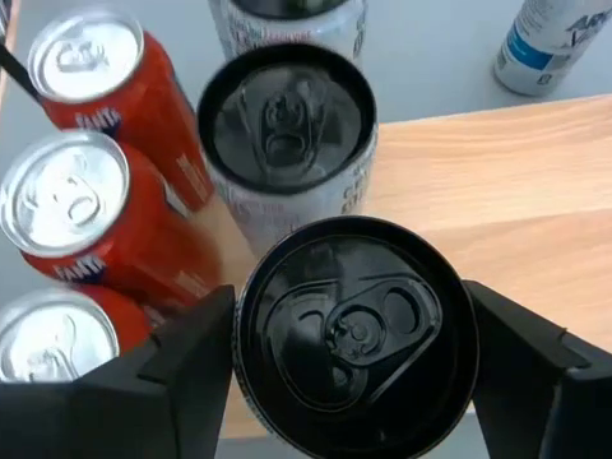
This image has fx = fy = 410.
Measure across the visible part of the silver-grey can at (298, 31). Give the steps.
True size ≈ 5.3 cm
Edge pixels: (227, 31), (365, 31)
Size in pixels = 365 - 227 = 138 px
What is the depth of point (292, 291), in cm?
10.3
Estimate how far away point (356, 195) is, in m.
0.14
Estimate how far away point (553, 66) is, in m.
0.31
